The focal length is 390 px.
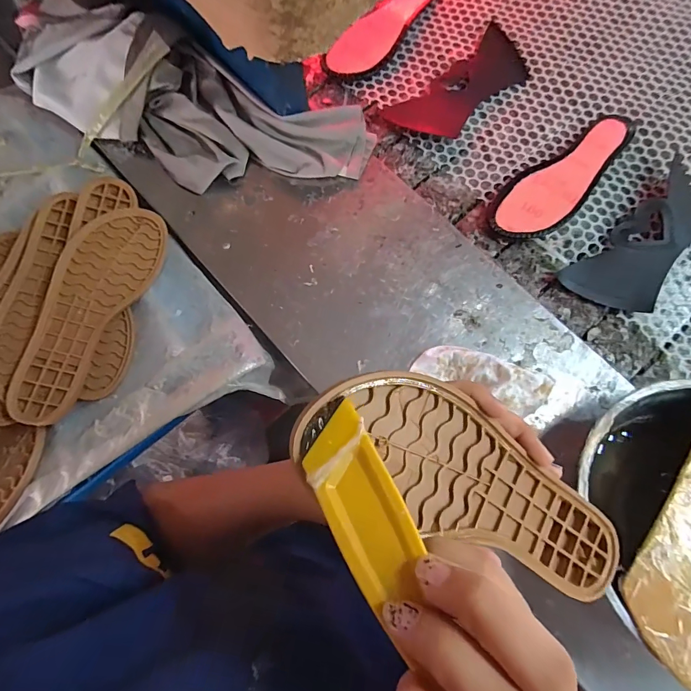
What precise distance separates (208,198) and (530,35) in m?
0.492

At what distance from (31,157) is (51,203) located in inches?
4.05

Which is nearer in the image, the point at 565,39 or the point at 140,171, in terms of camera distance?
the point at 140,171

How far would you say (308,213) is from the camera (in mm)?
449

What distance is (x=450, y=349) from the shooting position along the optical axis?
0.393 m

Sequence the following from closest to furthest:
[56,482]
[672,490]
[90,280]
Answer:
[672,490] < [56,482] < [90,280]

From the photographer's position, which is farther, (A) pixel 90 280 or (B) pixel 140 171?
(B) pixel 140 171

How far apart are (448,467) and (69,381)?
1.211 ft

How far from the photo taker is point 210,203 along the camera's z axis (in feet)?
1.490

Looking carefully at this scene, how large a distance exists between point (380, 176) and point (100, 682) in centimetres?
46.9

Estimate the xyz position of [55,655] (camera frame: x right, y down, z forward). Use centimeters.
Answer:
(-11.4, 12.2, 15.4)

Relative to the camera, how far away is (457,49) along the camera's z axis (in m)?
0.536

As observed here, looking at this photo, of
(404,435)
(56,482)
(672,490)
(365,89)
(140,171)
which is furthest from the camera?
(365,89)

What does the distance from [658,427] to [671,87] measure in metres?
0.465

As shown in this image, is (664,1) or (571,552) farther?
(664,1)

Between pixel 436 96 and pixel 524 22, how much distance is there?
0.593ft

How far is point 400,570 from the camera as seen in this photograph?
155 millimetres

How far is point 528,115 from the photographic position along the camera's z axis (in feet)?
1.657

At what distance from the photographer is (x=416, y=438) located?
0.701 ft

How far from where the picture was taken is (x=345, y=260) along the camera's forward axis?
430 millimetres

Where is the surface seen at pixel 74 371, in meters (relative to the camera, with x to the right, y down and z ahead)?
(-0.270, 0.026, 0.389)

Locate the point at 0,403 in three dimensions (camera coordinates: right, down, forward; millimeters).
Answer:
(-332, 56, 377)

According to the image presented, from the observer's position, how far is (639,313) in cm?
43.4
